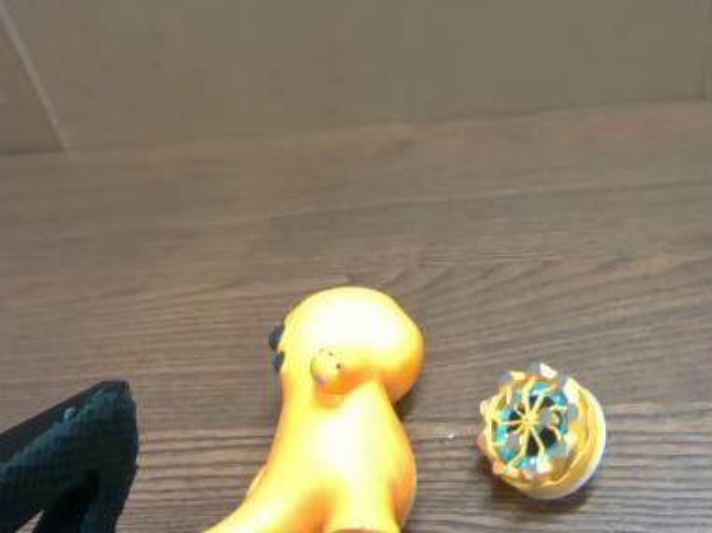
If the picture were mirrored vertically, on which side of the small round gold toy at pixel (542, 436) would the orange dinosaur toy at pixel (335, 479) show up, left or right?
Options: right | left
left
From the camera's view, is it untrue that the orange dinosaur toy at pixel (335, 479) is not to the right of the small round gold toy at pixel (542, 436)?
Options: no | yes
no
